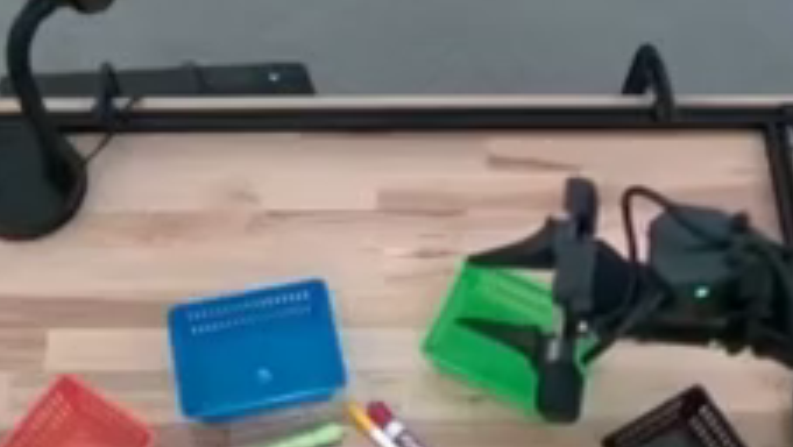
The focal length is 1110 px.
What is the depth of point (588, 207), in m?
0.849
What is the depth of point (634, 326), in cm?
81.3
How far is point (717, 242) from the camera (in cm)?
73.7
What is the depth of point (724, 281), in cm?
73.7
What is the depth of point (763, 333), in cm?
76.2
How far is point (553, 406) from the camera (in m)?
0.810
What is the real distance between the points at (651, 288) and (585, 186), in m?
0.095
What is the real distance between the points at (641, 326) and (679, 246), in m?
0.089
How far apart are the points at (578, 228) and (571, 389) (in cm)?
13.1
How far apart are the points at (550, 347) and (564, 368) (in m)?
0.031
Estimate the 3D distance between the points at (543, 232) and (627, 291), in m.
0.079
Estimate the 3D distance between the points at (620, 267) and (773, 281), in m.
0.108
